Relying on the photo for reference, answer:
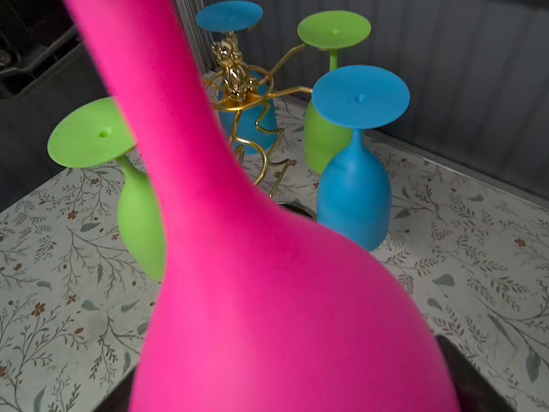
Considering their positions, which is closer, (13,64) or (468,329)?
(13,64)

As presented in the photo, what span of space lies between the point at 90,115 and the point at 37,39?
0.325 ft

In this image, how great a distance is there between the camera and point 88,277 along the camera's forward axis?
0.549m

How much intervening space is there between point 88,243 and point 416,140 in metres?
0.639

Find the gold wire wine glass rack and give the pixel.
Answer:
(235, 79)

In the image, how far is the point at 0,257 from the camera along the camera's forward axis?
0.597m

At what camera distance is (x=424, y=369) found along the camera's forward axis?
64 mm

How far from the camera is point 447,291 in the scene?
44.8 centimetres

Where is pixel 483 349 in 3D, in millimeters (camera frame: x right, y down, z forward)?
(269, 170, 401)

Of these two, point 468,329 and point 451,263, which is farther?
point 451,263

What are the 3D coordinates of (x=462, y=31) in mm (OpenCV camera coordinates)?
(288, -250, 438)

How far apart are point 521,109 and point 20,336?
810 millimetres

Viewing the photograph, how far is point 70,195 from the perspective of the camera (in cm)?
66.2

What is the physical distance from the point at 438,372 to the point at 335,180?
242 mm

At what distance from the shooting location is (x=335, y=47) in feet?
0.944

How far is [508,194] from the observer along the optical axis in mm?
519

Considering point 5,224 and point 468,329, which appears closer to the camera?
point 468,329

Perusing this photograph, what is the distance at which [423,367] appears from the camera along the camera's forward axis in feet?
0.209
